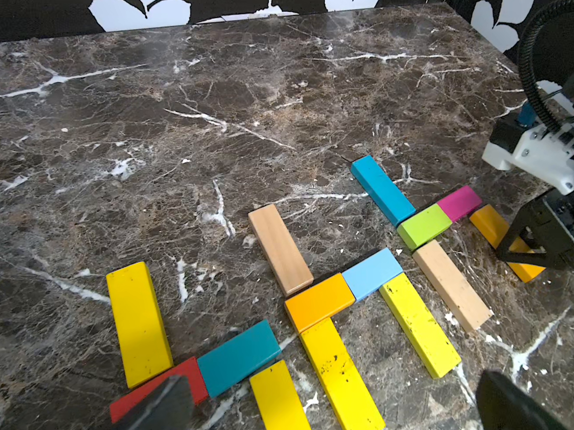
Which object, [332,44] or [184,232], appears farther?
[332,44]

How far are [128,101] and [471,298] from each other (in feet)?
1.485

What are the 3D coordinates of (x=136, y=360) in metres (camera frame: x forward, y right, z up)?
(0.243, -0.111, -0.104)

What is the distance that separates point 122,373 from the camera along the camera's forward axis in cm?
25.0

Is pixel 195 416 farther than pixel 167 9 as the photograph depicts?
No

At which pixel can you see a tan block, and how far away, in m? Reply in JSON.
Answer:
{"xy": [451, 285], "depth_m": 0.284}

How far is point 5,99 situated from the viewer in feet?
1.275

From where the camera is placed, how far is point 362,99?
441 mm

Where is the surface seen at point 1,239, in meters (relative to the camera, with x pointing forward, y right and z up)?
(0.302, -0.248, -0.020)

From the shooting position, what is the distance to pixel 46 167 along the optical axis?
0.344 meters

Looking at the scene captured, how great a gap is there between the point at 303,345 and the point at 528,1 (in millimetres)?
761

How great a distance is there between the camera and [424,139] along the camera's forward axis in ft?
1.342

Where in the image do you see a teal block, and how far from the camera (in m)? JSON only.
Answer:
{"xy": [382, 188], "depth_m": 0.340}

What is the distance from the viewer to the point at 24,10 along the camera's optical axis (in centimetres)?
45.4

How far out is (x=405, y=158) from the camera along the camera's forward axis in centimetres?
38.6

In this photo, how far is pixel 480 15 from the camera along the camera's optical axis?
0.640 meters

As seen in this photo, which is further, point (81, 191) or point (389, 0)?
point (389, 0)

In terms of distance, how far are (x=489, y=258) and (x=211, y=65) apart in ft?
1.461

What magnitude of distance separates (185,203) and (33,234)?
0.423ft
